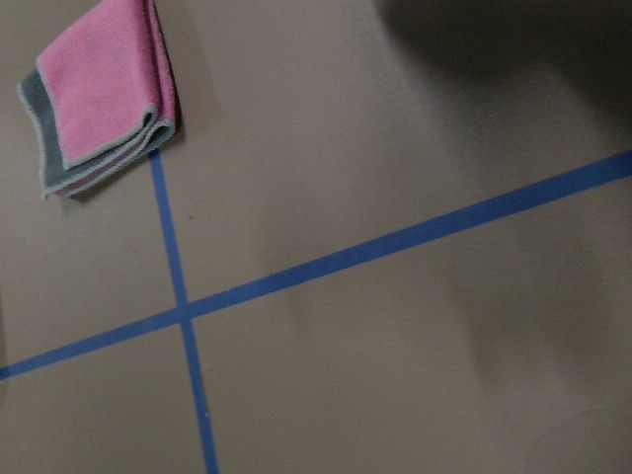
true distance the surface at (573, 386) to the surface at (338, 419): 11 cm.
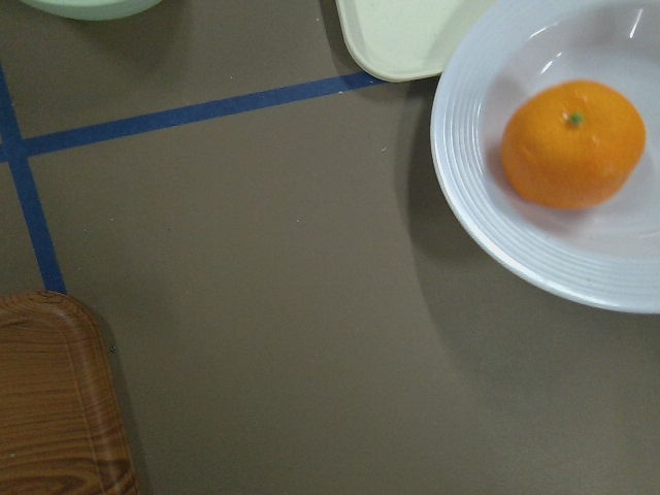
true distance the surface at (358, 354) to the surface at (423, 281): 6 cm.
